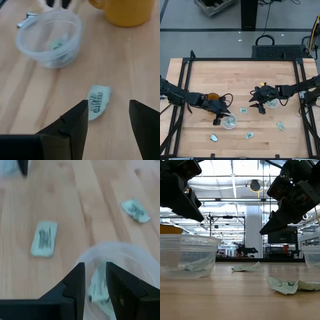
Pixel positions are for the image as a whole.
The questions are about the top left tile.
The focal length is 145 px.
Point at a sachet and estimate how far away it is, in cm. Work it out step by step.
Position in the image: (97, 102)
Edges: (93, 119), (101, 85)
Size in pixels = √((101 - 93)² + (119 - 85)²) = 35 px
Physical size ≈ 5.2 cm
Depth = focal length · physical size / size in pixels = 145 · 5.2 / 35 = 21.5 cm
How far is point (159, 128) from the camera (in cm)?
6.6
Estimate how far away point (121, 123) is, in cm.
18.6
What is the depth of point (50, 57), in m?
0.209
